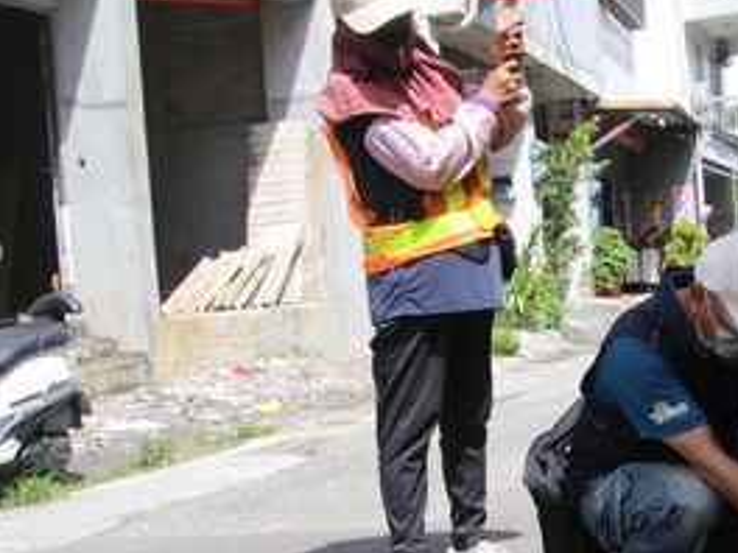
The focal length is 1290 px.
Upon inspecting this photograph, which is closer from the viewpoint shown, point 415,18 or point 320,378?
point 415,18

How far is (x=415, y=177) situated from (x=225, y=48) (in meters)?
10.6

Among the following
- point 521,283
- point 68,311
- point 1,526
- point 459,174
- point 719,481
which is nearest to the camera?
point 719,481

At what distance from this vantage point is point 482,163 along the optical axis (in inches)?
147

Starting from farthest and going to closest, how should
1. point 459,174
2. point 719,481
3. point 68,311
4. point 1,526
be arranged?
1. point 68,311
2. point 1,526
3. point 459,174
4. point 719,481

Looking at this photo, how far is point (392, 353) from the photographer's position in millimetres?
3713

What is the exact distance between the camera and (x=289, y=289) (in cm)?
1273

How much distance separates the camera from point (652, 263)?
1184 inches

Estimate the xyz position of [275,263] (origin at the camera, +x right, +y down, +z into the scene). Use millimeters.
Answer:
(-886, -114, 12577)

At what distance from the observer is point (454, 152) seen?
3517 mm

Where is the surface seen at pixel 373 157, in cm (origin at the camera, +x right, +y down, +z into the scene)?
(2, -33, 366)

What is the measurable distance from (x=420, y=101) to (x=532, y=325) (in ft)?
40.7

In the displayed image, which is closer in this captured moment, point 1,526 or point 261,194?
point 1,526

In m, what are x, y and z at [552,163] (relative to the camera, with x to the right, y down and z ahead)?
(2.94, -1.82, 20.63)

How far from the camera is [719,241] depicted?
311 cm

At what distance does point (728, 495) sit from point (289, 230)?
10071 millimetres

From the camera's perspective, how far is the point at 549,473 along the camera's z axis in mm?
3713

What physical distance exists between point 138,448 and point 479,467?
4440 millimetres

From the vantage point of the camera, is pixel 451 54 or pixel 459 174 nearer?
pixel 459 174

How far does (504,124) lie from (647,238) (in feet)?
89.3

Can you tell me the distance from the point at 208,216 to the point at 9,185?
1983 millimetres

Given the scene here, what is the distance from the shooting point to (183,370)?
11139 millimetres

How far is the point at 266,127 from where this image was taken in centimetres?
1318
